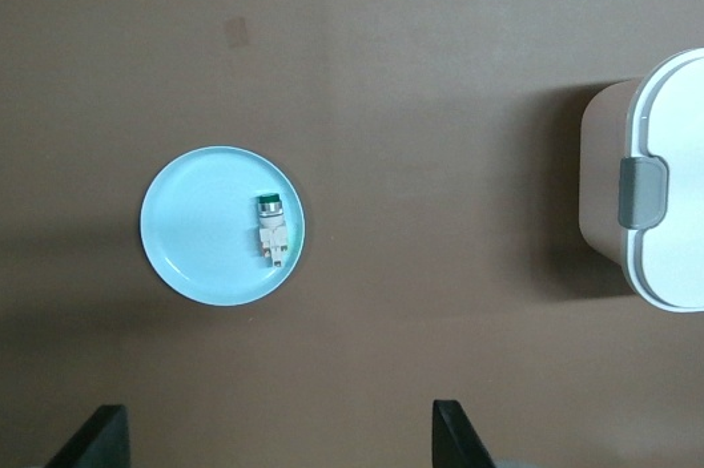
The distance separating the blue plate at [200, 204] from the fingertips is 45 cm.
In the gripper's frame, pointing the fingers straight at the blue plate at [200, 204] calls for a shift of 12 cm left and 4 cm up.
